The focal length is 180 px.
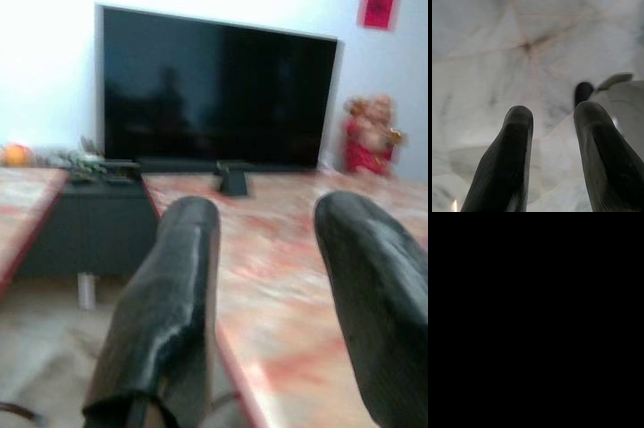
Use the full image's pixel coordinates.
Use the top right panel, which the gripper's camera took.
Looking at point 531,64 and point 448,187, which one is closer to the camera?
point 531,64

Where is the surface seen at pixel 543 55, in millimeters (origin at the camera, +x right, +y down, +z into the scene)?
(19, -168, 605)

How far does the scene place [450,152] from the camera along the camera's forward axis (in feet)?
2.235

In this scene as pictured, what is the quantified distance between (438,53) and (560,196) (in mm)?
666

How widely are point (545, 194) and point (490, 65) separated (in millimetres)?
503

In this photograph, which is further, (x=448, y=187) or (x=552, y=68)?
(x=448, y=187)

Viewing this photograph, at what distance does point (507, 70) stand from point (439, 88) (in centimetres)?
25.7

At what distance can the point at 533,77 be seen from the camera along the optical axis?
0.617 metres

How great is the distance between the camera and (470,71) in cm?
63.2

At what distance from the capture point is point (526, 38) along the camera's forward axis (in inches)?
23.78

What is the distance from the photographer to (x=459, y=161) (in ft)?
2.240

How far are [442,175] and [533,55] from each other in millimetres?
560

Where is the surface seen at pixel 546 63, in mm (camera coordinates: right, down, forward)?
(29, -142, 608)

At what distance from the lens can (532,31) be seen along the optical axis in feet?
1.966

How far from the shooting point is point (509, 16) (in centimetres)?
60.0

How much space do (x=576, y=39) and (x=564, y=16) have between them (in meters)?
0.085

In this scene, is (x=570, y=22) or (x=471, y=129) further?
(x=471, y=129)

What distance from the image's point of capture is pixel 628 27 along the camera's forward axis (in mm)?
573

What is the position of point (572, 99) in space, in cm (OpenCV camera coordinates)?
(11.8, -2.4, 61.5)

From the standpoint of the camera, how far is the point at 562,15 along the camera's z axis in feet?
1.921

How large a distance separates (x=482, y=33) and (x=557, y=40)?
252 millimetres
